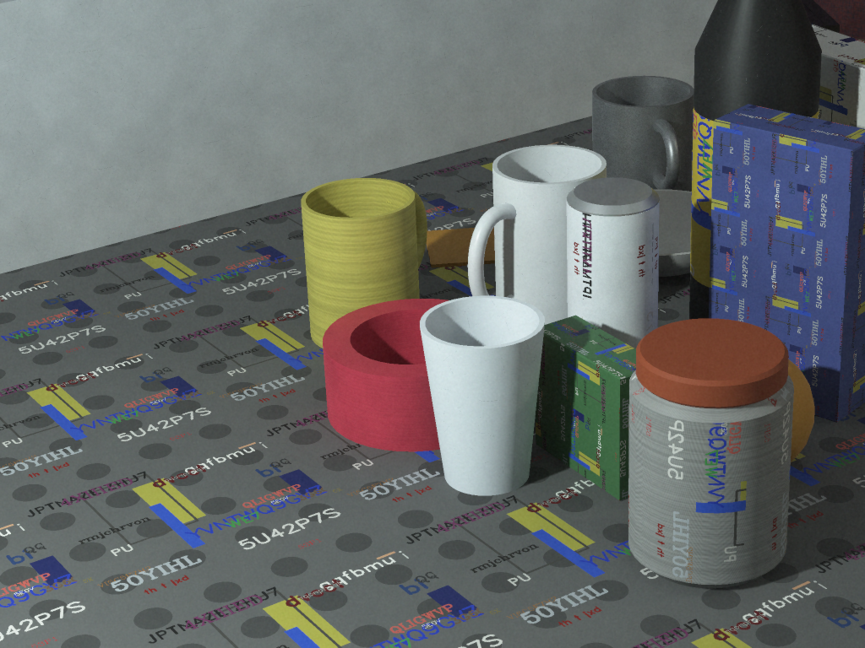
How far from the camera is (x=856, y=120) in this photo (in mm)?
1162

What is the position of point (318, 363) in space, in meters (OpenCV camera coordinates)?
(-0.073, 0.025, 1.193)

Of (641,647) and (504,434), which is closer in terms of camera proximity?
(641,647)

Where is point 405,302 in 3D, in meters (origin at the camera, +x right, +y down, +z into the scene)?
(-0.017, -0.013, 1.156)

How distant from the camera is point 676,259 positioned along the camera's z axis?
1.255m

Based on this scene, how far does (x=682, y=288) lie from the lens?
4.186 feet

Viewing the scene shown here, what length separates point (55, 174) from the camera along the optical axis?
145.8 centimetres

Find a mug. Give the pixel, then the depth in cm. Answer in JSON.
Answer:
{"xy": [645, 130], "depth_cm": 139.3}

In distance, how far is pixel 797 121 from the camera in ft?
3.509

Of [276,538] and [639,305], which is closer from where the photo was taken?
[276,538]

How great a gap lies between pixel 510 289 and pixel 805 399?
0.246m

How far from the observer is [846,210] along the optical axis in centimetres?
103.8

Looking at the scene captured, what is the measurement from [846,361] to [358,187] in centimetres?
34.0

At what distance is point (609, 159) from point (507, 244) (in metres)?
0.256

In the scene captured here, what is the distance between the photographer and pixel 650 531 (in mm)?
939

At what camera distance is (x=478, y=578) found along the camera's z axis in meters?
0.959

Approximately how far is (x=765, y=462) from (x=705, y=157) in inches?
11.37

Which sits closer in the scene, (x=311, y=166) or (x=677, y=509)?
(x=677, y=509)
